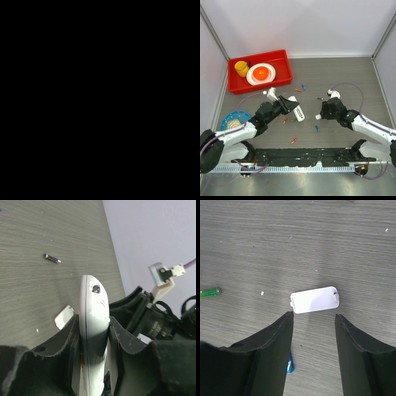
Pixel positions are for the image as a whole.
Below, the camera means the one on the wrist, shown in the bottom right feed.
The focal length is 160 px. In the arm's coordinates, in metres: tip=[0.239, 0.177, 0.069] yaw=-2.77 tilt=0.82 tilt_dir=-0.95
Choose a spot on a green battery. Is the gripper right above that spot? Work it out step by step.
Green battery: at (208, 293)
Going straight down, the gripper lands at: (324, 309)
Error right in the picture ≈ -0.172 m
Error up in the picture ≈ 0.016 m
Picture right, in the arm's axes = (cos(yaw), sin(yaw)) = (cos(-2.77), sin(-2.77)) = (-0.932, -0.363)
Picture up, in the arm's axes = (-sin(yaw), cos(yaw)) = (0.363, -0.932)
Move = error right · picture right + error up · picture up = -0.172 · (-0.932, -0.363) + 0.016 · (0.363, -0.932) = (0.166, 0.048) m
Target = tip + move = (0.239, 0.177) + (0.166, 0.048) = (0.405, 0.225) m
Length of the move = √(0.166² + 0.048²) = 0.173 m
Lined up (within 0.02 m)? 0.173 ≥ 0.02, so no
